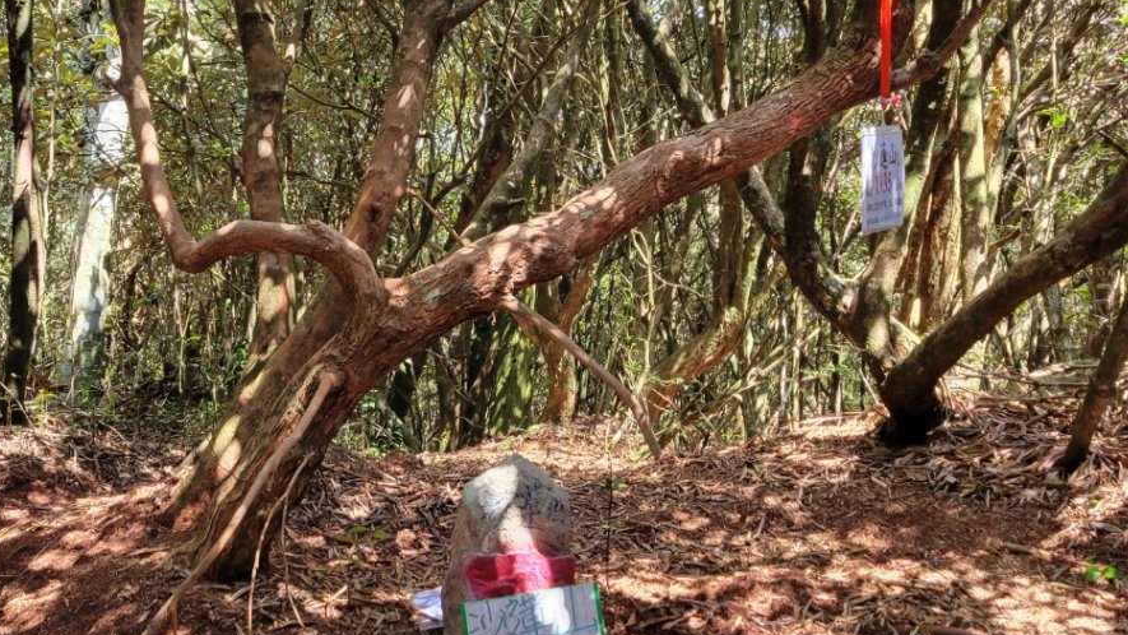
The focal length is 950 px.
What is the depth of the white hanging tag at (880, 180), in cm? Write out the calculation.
Opposite edges: (883, 124), (882, 231)
Physical size ≈ 37.7 cm
Size in pixels = √((883 − 882)² + (231 − 124)²) = 107 px
Depth = focal length × physical size / size in pixels = 950 × 37.7 / 107 = 334.7 cm
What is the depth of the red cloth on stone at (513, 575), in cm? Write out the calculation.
Opposite edges: (465, 579), (576, 564)
Physical size ≈ 30.3 cm
Size in pixels = √((576 − 465)² + (579 − 564)²) = 112 px
Depth = focal length × physical size / size in pixels = 950 × 30.3 / 112 = 257.0 cm
